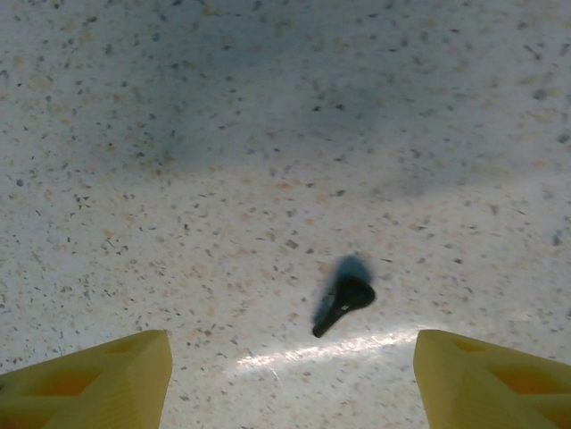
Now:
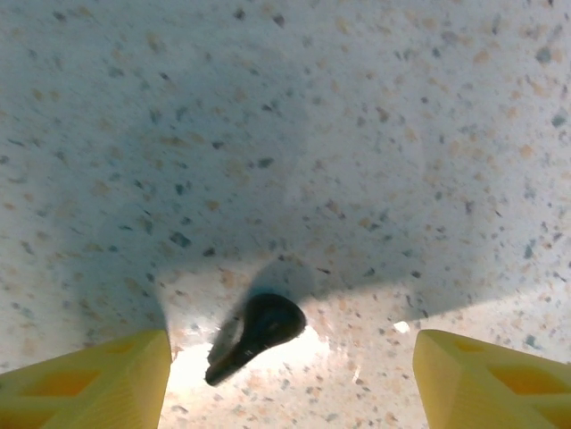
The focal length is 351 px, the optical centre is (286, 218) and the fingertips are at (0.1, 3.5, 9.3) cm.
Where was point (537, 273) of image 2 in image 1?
[568, 256]
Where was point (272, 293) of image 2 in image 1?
[353, 276]
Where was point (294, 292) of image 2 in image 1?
[367, 275]
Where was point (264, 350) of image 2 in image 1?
[349, 313]
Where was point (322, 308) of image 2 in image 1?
[388, 286]
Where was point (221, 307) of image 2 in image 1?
[320, 286]
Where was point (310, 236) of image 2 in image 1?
[374, 237]
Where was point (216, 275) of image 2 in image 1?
[315, 266]
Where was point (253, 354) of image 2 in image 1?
[342, 315]
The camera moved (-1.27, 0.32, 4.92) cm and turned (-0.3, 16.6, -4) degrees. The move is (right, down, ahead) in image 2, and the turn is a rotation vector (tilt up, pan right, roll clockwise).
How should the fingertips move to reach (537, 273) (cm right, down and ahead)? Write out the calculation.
Match in image 1: (568, 256)
Lens distortion: small
Without the rotation = (568, 256) rotated by (0.3, -16.6, 4) degrees = (426, 262)
Parallax in x = 426 - 537 = -111 px
Pixels from centre = 426 - 286 = 140 px
Depth = (focal length · move right - pixels from centre · move ahead) / parallax = (351 · (-1.27) - 140 · 4.92) / (-111) = (-445.77 - 688.8) / (-111) = -1134.57 / (-111) = 10.2 cm
Right of the camera = (x - centre x) · depth / focal length = (537 - 286) · 10.2 / 351 = 7.3 cm
Down from the camera = (y - centre y) · depth / focal length = (273 - 218) · 10.2 / 351 = 1.6 cm
From the fingertips = (right, down, depth) - fingertips = (7.3, 1.6, 10.2) - (0.1, 3.5, 9.3) = (7.2, -1.9, 0.9) cm
Would the fingertips close on that exact spot? no
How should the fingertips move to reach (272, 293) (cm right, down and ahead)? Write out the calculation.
Match in image 1: (353, 276)
Lens distortion: small
Without the rotation = (353, 276) rotated by (0.3, -16.6, 4) degrees = (246, 274)
Parallax in x = 246 - 272 = -26 px
Pixels from centre = 246 - 286 = -40 px
Depth = (focal length · move right - pixels from centre · move ahead) / parallax = (351 · (-1.27) - (-40) · 4.92) / (-26) = (-445.77 - (-196.8)) / (-26) = -248.97 / (-26) = 9.6 cm
Right of the camera = (x - centre x) · depth / focal length = (272 - 286) · 9.6 / 351 = -0.4 cm
Down from the camera = (y - centre y) · depth / focal length = (293 - 218) · 9.6 / 351 = 2.1 cm
From the fingertips = (right, down, depth) - fingertips = (-0.4, 2.1, 9.6) - (0.1, 3.5, 9.3) = (-0.5, -1.4, 0.3) cm
Would the fingertips close on that exact spot? maybe
